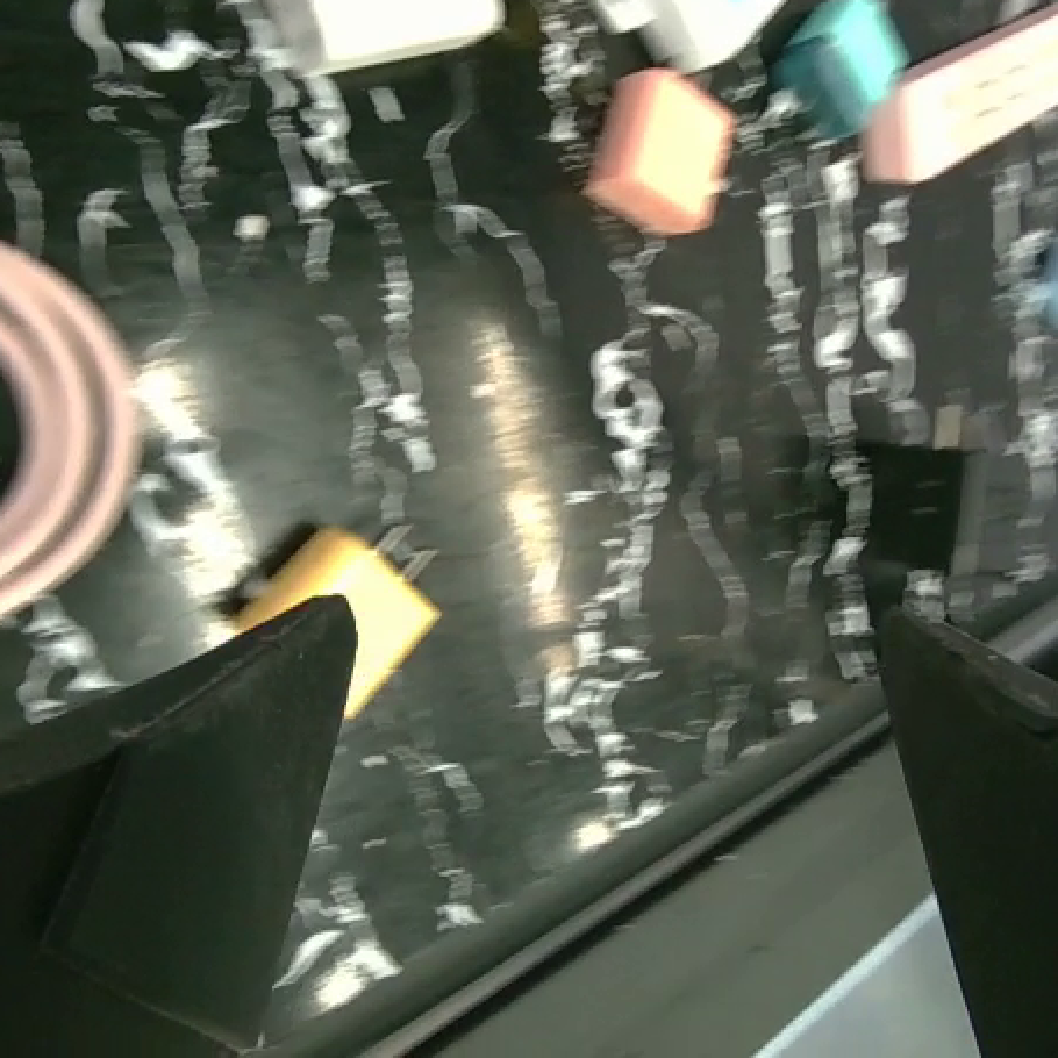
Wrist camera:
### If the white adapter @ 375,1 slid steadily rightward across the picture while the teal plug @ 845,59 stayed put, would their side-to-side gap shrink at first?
yes

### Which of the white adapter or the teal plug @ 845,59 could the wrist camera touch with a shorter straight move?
the white adapter

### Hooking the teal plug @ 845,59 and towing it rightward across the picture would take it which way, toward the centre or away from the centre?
away from the centre

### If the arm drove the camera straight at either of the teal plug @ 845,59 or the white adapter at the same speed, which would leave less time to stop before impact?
the white adapter

